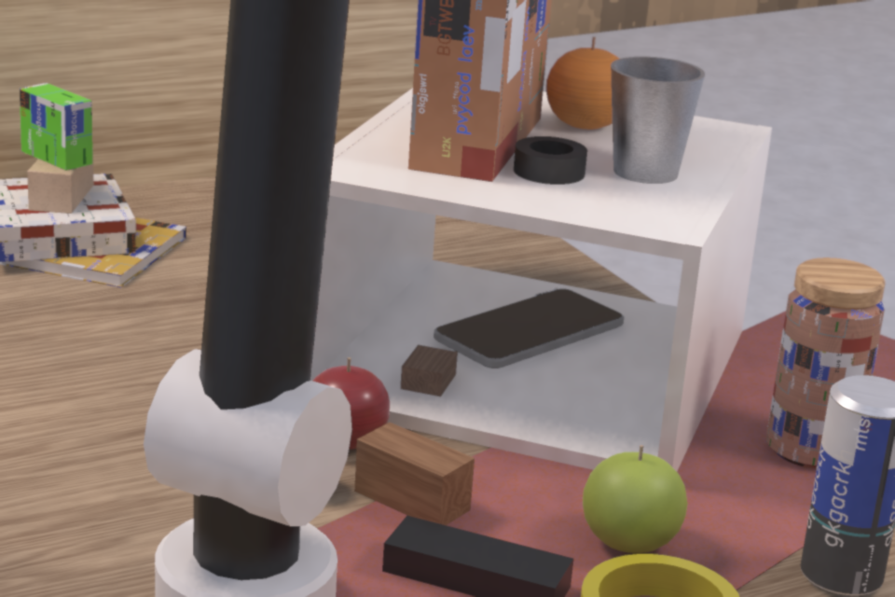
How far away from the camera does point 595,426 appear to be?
1255 millimetres

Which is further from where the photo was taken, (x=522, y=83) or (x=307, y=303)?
(x=522, y=83)

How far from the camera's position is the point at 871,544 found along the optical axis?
1071 millimetres

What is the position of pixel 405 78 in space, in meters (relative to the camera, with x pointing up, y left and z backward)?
(0.228, 0.044, -1.790)

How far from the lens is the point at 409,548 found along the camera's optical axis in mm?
1068

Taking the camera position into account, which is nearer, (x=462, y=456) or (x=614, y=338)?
(x=462, y=456)

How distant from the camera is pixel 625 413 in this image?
1.278m

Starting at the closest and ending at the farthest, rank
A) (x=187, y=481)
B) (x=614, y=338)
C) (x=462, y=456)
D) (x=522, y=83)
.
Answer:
(x=187, y=481) → (x=462, y=456) → (x=522, y=83) → (x=614, y=338)

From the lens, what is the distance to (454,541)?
3.537ft

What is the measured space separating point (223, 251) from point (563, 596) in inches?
12.24

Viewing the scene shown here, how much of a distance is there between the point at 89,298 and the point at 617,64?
0.491 meters

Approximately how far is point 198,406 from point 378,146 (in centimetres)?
36.9

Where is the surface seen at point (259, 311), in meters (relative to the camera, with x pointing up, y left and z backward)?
(-0.007, 0.102, -0.940)

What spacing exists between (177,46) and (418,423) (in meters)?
0.576

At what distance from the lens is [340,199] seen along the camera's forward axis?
50.23 inches

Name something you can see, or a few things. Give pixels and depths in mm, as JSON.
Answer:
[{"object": "box", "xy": [56, 126], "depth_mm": 1471}, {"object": "phone", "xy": [528, 327], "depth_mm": 1389}]

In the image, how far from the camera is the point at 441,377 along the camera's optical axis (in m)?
1.277

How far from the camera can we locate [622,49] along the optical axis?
15.709 ft
